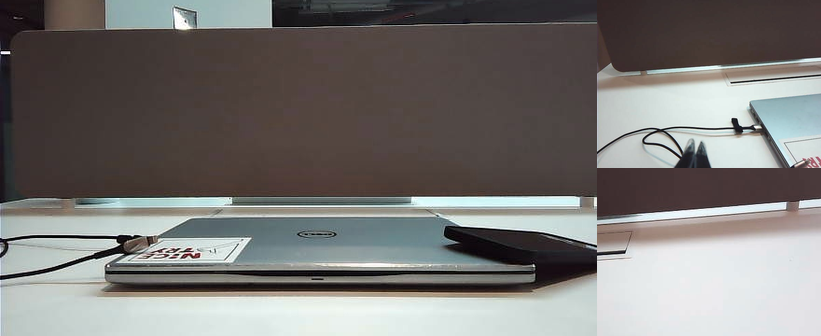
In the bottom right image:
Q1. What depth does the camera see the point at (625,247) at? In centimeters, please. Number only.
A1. 53.0

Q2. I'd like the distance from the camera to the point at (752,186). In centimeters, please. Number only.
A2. 60.6

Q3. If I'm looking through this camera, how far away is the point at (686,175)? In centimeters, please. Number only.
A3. 57.8

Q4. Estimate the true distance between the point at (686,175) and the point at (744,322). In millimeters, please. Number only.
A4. 327

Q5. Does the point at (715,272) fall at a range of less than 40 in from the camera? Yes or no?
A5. yes

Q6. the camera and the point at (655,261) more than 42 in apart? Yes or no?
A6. no

